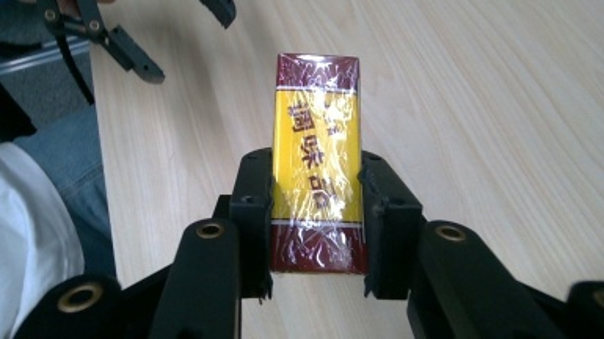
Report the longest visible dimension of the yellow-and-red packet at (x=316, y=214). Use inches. Estimated 2.5 inches.
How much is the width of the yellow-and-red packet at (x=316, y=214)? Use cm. Looks like 2.3 centimeters.
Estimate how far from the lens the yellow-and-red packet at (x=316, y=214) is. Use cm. The camera is 8.8 centimeters from the yellow-and-red packet at (x=316, y=214).
